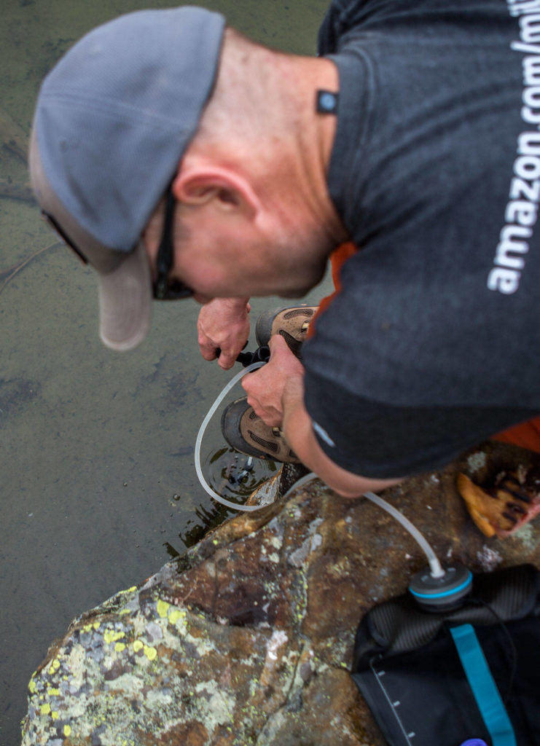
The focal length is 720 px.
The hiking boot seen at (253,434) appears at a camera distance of ninety-five centimetres.
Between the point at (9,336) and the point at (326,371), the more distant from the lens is the point at (9,336).
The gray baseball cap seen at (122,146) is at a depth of forty-nine centimetres.
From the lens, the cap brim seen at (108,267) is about fifty-four centimetres away.
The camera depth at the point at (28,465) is one hundred three centimetres.
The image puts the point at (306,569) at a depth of seventy-two centimetres.
